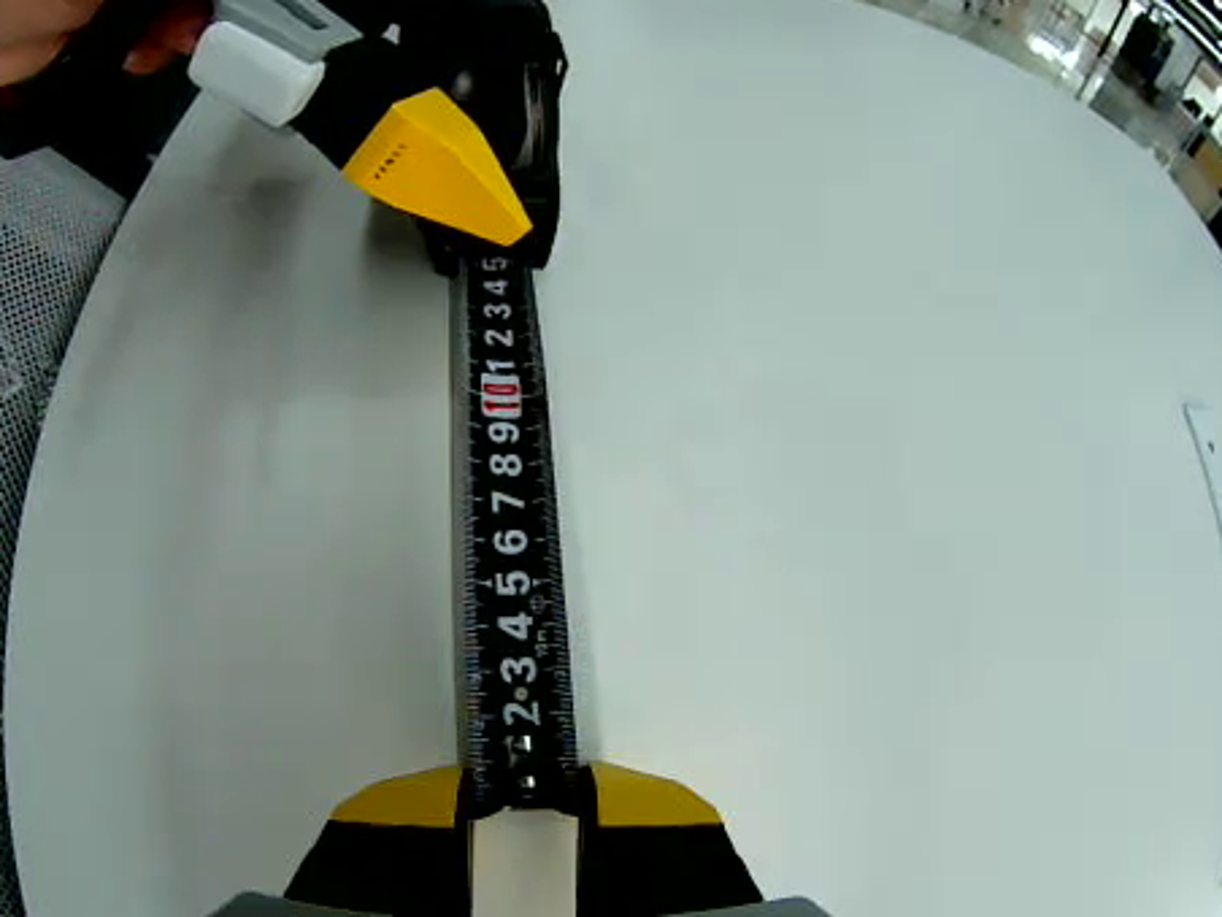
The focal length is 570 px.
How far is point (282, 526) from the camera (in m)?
0.149
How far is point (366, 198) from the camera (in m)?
0.192
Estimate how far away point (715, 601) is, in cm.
13.7
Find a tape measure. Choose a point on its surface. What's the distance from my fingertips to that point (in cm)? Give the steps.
Where the fingertips would meet: at (547, 742), depth: about 12.5 cm
Tape measure: at (512, 639), depth: about 11.9 cm
Ahead = object depth - fingertip depth = 11.9 - 12.5 = -0.6 cm
Right of the fingertips: about -0.8 cm
Down from the fingertips: about -2.8 cm
Total distance = sqrt(ahead^2 + right^2 + down^2) = sqrt((-0.6)^2 + (-0.8)^2 + (-2.8)^2) = 3.0 cm
